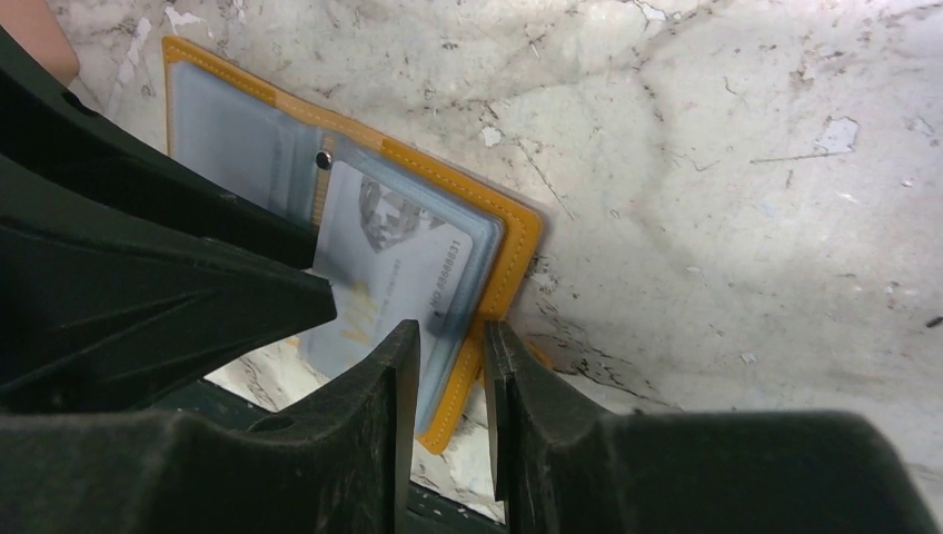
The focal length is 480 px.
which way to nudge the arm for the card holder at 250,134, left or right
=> left
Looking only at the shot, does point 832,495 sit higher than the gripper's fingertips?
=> no
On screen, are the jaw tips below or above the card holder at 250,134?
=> below
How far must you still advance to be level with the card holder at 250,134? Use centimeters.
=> 6
